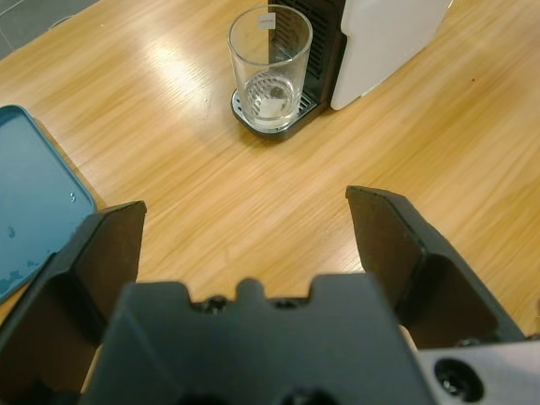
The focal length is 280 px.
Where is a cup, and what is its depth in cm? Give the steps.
Position in the image: (270, 36)
Edges: (232, 60), (304, 74)
Size in pixels = √((304 - 232)² + (74 - 60)²) = 73 px
Actual size ≈ 6.6 cm
Depth = focal length × actual size / size in pixels = 280 × 6.6 / 73 = 25.3 cm
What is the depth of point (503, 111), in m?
0.317
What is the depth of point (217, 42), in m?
0.388
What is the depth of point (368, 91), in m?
0.338
